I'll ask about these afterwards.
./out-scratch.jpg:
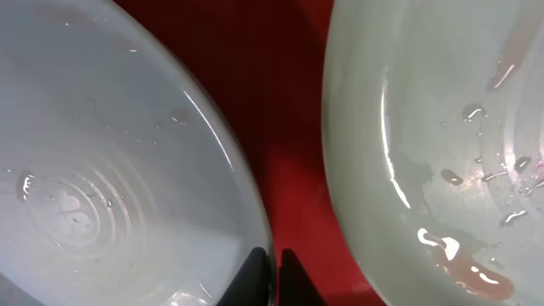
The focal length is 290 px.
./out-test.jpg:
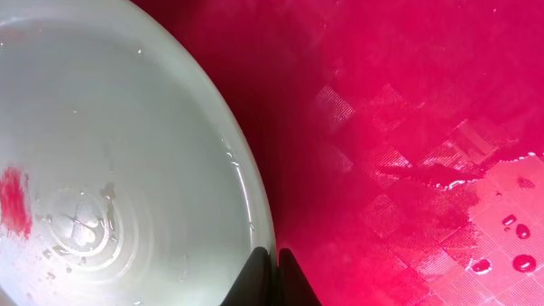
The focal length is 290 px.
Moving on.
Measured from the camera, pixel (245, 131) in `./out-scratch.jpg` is 4 inches away.
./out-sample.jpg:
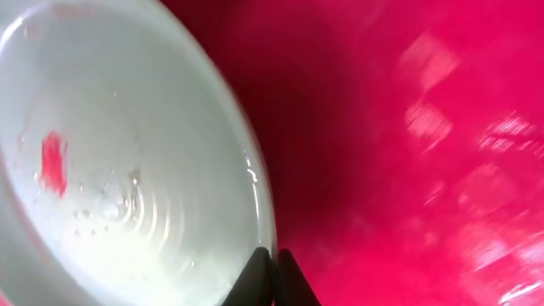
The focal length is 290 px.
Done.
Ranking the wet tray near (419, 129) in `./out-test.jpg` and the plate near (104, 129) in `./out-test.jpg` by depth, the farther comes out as the plate.
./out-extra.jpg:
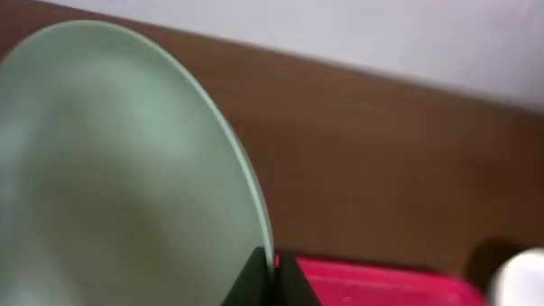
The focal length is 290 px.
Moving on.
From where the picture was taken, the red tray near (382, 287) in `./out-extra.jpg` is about 13 inches away.
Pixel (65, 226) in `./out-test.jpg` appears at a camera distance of 5 inches.
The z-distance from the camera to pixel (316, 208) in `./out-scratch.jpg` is 4 inches.
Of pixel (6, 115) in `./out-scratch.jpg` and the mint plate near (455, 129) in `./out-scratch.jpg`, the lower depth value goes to the mint plate near (455, 129) in `./out-scratch.jpg`.
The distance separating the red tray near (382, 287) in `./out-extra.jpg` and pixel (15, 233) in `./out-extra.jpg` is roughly 13 inches.
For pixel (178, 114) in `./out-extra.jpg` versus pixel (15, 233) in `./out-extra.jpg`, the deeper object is pixel (15, 233) in `./out-extra.jpg`.
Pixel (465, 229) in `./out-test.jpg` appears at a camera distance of 4 inches.
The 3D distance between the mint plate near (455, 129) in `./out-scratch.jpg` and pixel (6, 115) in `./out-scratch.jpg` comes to 6 inches.
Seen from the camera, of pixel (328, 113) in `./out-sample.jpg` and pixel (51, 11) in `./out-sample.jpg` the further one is pixel (51, 11) in `./out-sample.jpg`.
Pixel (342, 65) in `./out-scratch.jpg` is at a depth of 3 inches.
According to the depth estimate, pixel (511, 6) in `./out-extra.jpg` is 17 inches from the camera.
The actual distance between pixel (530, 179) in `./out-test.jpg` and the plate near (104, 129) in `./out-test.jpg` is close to 6 inches.
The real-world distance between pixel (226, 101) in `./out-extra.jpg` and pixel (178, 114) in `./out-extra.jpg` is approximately 12 inches.
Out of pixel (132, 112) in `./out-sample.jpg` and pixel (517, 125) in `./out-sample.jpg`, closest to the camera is pixel (517, 125) in `./out-sample.jpg`.
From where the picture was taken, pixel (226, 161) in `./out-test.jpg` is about 4 inches away.
